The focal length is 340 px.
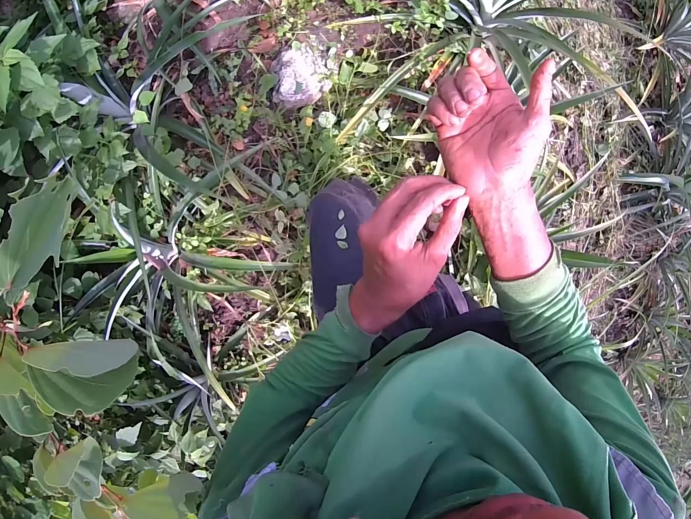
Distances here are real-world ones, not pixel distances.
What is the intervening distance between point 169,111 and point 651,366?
2935mm

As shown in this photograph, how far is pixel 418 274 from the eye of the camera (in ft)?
0.939

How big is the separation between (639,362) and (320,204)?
6.963 ft

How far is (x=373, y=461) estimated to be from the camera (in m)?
0.194

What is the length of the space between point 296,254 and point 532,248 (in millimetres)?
726

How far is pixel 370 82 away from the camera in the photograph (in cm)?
96.8

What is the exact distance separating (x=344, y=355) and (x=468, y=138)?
260 mm

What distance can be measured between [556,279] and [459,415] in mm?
177

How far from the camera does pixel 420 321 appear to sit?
2.101 ft

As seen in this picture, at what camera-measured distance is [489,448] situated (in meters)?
0.196

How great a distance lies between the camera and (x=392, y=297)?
12.07 inches

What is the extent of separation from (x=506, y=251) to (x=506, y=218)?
0.120ft

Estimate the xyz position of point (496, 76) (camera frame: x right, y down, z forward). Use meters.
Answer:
(0.137, -0.170, 0.256)

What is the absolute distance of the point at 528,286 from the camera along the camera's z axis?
29.9cm

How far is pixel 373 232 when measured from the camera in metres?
0.277

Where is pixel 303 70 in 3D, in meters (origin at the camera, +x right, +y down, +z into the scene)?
(-0.140, -0.549, 0.873)

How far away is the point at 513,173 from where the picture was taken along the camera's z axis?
249 mm

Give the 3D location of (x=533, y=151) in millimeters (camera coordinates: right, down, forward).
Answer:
(155, -88, 237)
